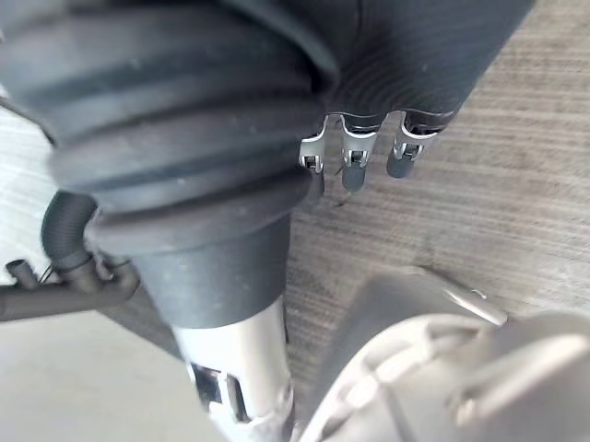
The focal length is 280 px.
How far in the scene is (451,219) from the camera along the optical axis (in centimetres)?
54.9

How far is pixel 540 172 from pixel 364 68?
60.8 centimetres

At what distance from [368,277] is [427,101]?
21.38 inches

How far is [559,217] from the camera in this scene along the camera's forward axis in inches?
19.24

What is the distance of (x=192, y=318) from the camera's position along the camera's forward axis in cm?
6.0

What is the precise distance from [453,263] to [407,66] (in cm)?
55.9

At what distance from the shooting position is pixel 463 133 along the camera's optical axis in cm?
54.6

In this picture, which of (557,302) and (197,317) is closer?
(197,317)

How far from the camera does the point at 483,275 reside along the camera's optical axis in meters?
0.53

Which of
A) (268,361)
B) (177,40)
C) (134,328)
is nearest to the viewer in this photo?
(177,40)

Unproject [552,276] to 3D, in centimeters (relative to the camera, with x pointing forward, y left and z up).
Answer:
(49.1, -46.9, -8.0)

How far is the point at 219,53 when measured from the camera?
0.143 ft

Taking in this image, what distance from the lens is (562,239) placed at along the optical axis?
0.49 m

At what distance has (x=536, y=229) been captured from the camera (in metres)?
0.50

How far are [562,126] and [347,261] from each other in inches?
18.08

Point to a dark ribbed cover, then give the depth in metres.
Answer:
[167,110], 0.044 metres

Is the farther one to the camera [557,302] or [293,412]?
[557,302]

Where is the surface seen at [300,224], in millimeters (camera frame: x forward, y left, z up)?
(664, -28, 18)
